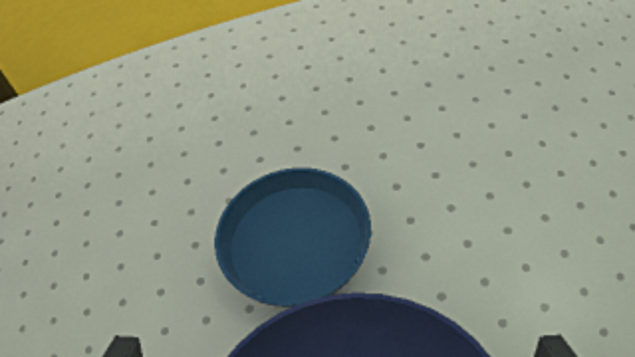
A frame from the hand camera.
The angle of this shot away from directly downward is 38°.
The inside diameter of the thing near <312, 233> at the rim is 0.099 metres.
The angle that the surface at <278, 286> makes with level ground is 0°.
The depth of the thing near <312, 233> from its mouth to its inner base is 0.014 metres.
